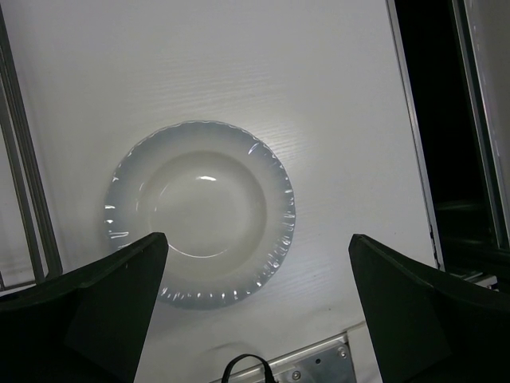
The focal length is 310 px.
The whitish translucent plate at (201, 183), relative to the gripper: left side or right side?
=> left
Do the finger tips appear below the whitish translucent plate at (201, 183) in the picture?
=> yes
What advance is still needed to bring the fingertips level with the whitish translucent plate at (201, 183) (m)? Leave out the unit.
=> 0.146
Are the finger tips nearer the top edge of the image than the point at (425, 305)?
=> yes
